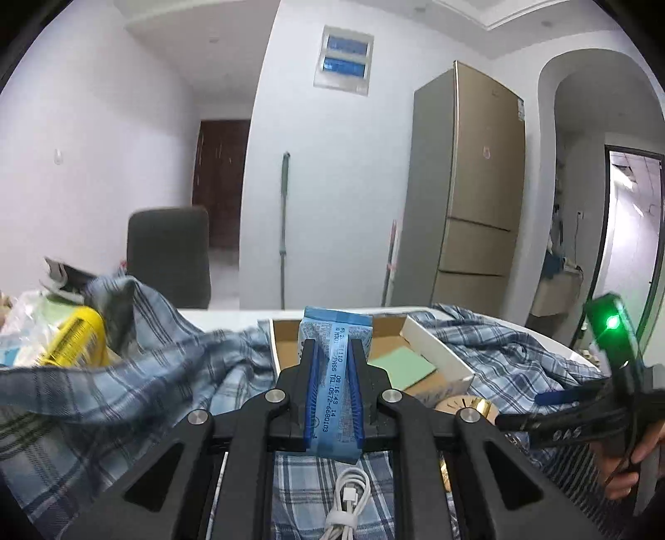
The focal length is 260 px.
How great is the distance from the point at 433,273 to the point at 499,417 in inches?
41.53

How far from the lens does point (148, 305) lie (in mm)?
224

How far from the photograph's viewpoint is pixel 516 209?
107.6 centimetres

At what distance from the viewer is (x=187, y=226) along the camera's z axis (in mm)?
865

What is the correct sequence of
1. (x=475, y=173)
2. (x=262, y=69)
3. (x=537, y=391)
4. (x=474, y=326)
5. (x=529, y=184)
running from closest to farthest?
(x=537, y=391)
(x=474, y=326)
(x=475, y=173)
(x=262, y=69)
(x=529, y=184)

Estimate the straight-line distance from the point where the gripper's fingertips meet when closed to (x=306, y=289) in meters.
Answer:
1.41

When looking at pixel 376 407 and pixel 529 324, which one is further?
pixel 529 324

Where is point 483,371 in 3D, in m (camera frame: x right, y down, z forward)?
(0.248, 0.149, 0.347)

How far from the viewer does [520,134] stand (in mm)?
937

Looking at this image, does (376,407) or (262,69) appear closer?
(376,407)

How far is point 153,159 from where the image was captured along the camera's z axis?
6.769ft

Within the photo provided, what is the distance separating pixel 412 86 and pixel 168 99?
2.65 metres

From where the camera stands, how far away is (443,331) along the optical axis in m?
0.45

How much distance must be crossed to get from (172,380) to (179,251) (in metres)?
0.84

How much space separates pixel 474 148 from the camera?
3.064 feet

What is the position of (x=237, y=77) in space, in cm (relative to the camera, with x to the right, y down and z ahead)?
(-115.6, -249.9, 223.0)

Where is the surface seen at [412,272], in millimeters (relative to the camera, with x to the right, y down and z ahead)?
(448, -47, 1379)

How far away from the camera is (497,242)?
1.12m

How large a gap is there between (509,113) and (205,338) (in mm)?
1580

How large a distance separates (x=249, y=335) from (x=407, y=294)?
1188mm

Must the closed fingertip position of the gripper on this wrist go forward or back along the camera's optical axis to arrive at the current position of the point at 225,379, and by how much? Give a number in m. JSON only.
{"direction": "forward", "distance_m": 0.123}

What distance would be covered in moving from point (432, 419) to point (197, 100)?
442.6cm

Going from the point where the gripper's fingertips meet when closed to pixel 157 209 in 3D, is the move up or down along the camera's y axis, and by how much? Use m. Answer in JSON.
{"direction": "up", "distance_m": 0.302}

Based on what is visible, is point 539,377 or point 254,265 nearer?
point 539,377

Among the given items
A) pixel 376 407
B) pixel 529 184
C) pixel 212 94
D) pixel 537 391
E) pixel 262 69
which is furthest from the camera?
pixel 212 94

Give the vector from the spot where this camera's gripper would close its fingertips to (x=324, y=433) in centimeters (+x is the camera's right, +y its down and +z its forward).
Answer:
(-0.3, 3.0, -3.7)

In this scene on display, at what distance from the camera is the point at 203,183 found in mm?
3489
